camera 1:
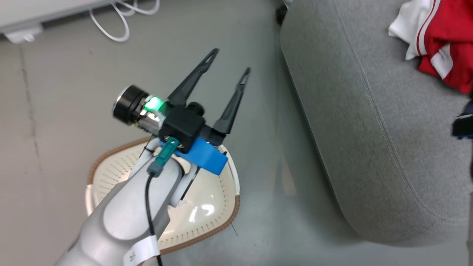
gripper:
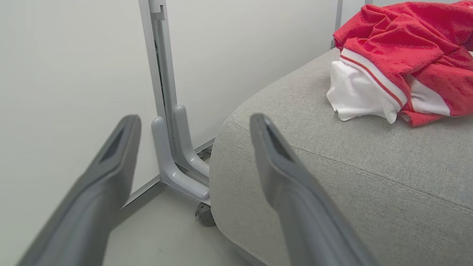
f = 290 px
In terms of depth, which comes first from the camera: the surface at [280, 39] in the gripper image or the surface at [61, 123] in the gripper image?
The surface at [61, 123] in the gripper image
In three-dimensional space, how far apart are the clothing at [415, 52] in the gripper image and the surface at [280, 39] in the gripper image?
76.9 centimeters
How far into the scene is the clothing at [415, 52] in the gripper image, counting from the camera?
37.7 centimeters
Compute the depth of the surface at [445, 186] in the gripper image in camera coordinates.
32.4 centimeters
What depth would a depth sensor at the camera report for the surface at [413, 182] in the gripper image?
33.6 centimeters
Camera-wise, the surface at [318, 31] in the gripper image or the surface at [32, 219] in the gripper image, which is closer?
The surface at [32, 219] in the gripper image
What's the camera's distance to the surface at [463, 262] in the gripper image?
30.7 centimeters
